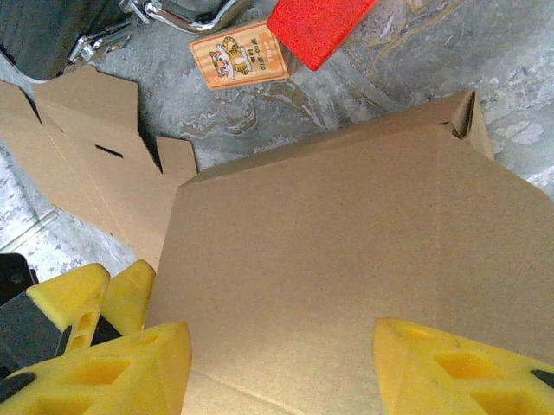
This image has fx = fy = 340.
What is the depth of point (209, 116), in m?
0.245
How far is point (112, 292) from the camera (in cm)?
25.6
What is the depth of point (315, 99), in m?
0.191
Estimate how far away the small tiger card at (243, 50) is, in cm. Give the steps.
Physical size ≈ 2.9 cm
Edge pixels: (237, 26), (252, 82)
Apparent size = √((252 - 237)² + (82 - 26)²) = 58 px
Depth = focal length · physical size / apparent size = 340 · 2.9 / 58 = 17.0 cm
